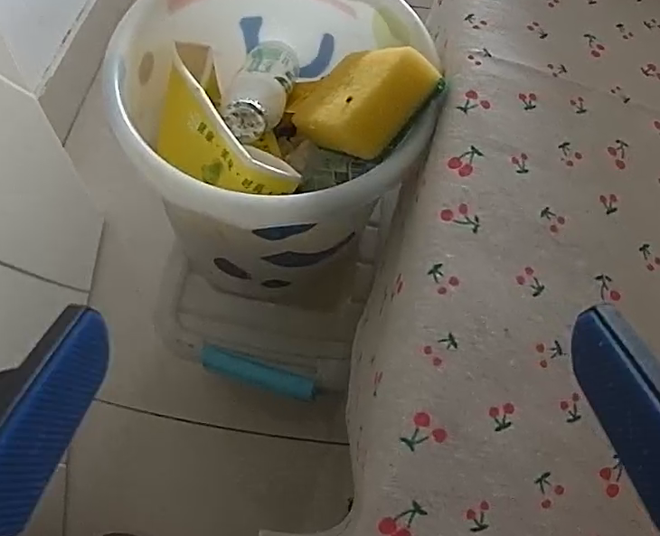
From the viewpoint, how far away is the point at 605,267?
0.747ft

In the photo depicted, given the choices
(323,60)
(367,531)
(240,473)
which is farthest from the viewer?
(240,473)

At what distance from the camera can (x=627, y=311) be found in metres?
0.22

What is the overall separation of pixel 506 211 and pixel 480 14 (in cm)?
12.7

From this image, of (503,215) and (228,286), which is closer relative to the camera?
(503,215)

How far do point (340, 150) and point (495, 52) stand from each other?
100 mm

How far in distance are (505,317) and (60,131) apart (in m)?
0.57

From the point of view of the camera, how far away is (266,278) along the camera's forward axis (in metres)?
0.37

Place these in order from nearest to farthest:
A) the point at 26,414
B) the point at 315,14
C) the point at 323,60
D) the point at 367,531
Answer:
the point at 26,414
the point at 367,531
the point at 315,14
the point at 323,60

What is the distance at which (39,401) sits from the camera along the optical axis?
0.275 feet

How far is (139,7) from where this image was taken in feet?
0.92

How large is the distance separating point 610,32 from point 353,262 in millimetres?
247

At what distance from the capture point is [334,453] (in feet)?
1.62

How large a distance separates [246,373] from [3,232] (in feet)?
0.67

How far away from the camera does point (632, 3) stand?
300mm

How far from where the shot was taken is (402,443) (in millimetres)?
197

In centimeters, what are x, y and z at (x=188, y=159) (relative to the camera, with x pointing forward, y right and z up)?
(29.8, -7.9, 5.9)

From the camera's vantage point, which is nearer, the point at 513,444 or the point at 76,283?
the point at 513,444

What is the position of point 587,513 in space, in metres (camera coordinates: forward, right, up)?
(0.186, 0.097, -0.101)

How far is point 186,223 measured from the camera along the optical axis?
1.047 feet

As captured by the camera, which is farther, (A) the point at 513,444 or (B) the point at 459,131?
(B) the point at 459,131

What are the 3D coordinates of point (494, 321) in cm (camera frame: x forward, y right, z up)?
(21.6, 6.5, -2.3)

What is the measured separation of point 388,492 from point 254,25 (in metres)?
0.31
